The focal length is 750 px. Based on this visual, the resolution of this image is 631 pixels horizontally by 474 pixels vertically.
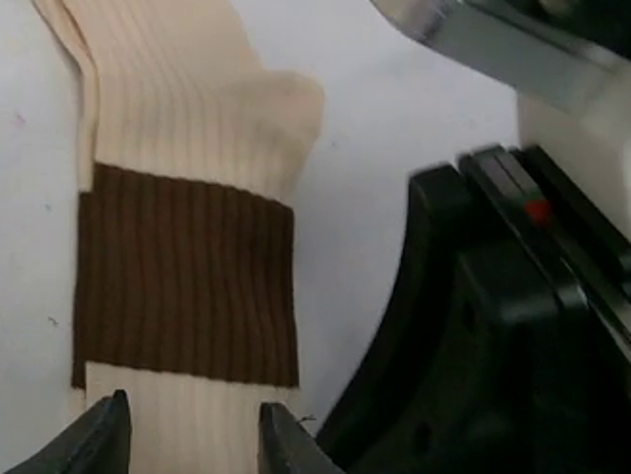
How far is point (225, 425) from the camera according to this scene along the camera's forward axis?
23.5 cm

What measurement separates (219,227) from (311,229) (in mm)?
45

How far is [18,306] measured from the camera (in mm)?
207

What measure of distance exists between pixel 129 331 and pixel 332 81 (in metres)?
0.156

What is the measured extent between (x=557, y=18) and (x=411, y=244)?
0.068 meters

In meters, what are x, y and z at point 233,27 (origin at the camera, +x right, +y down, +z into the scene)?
(-0.033, -0.081, 0.303)

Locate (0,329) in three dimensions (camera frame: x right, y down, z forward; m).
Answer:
(-0.088, 0.025, 0.202)

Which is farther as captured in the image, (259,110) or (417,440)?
(259,110)

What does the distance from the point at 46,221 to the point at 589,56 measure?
157 millimetres

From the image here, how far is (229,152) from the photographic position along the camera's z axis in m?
0.278

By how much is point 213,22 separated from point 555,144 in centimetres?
17.3

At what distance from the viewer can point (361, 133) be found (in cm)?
33.2

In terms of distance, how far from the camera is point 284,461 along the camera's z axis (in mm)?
106

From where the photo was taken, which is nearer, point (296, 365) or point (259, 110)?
point (296, 365)

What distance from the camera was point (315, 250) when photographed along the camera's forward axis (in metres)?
0.292

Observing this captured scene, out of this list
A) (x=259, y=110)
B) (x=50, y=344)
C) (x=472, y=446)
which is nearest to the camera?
(x=472, y=446)

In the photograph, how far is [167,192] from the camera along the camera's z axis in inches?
9.98

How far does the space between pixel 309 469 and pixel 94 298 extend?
0.449 feet

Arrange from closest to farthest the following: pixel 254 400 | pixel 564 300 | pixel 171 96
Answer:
pixel 564 300, pixel 254 400, pixel 171 96

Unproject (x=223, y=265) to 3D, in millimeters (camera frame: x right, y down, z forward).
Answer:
(-32, 10, 256)

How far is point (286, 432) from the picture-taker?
120 mm

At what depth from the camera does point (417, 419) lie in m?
0.166

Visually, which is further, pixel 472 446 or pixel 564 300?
pixel 472 446
